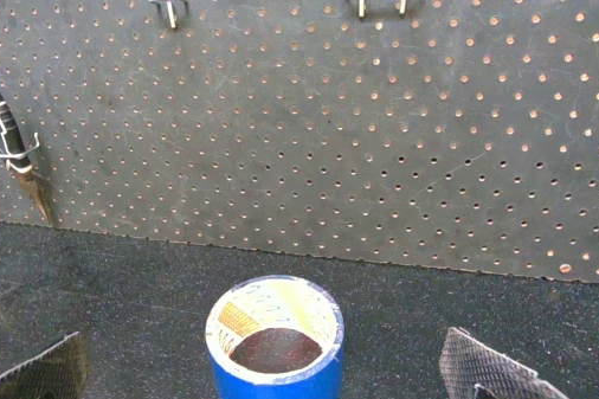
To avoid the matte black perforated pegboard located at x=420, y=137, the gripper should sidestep left.
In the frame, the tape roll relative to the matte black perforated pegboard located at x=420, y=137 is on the left.
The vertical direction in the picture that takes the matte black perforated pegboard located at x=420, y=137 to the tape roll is down.
